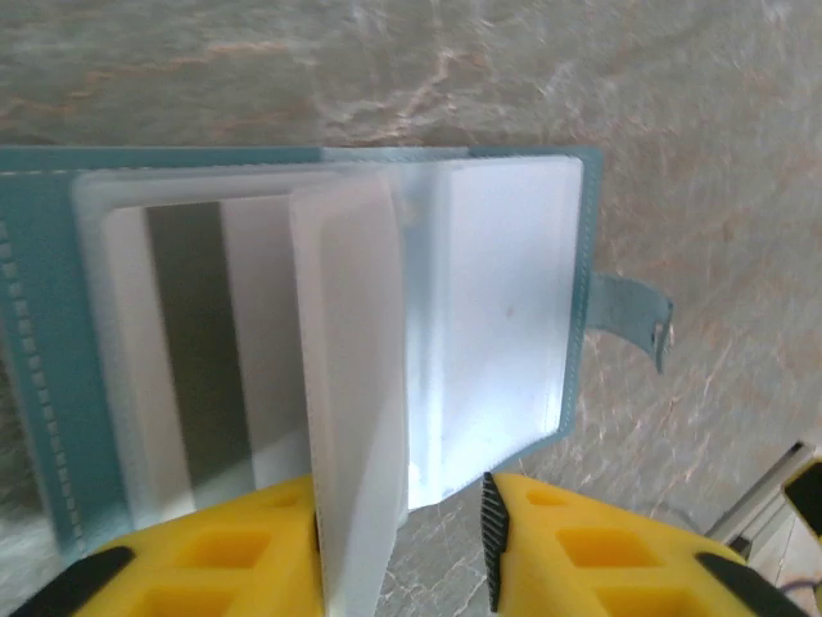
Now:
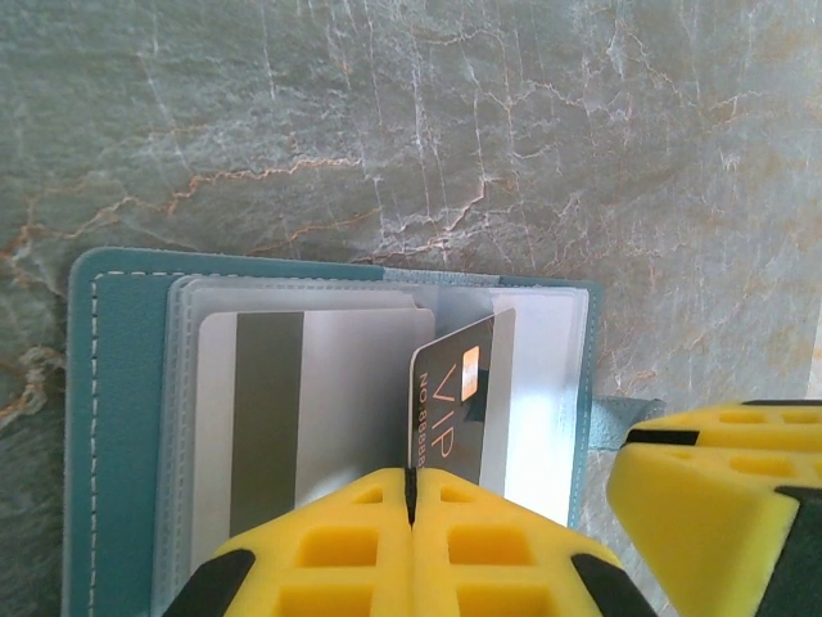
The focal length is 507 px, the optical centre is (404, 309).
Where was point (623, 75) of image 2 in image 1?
out of view
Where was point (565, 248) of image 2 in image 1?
[552, 130]
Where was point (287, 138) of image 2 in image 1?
[194, 21]
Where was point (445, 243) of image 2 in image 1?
[401, 131]
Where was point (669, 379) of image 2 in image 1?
[683, 268]
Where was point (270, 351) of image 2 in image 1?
[198, 255]
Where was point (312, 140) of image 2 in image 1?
[226, 22]
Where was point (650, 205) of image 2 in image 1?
[663, 73]
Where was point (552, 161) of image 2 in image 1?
[533, 28]
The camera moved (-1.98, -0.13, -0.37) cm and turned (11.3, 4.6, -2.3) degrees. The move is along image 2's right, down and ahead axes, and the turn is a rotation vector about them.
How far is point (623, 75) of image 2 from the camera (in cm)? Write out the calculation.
Same point in image 1: out of view, so can't triangulate
Depth ≈ 18.0 cm
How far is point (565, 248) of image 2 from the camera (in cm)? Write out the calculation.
Same point in image 1: (552, 130)
Lens distortion: small
Corrected for the turn = (552, 130) rotated by (-11.3, -4.6, 2.3) degrees = (508, 244)
Shift in x = 508 - 565 = -57 px
Pixels from centre = 508 - 404 = 104 px
Depth = (focal length × move right - pixels from centre × move ahead) / shift = (507 × (-1.98) - 104 × (-0.37)) / (-57) = (-1003.86 - (-38.48)) / (-57) = -965.38 / (-57) = 16.9 cm
